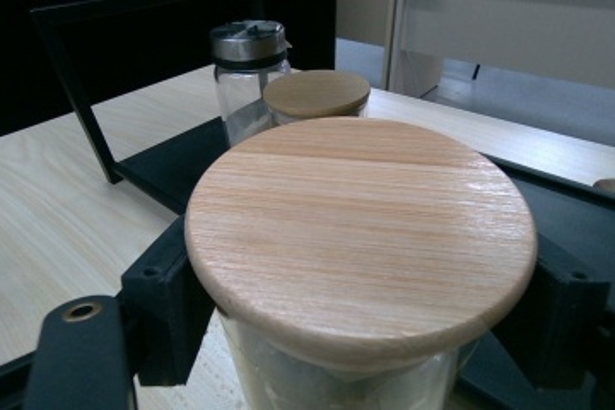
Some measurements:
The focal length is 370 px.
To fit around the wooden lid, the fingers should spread 6.3 cm.
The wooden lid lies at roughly 6.9 cm from the camera.
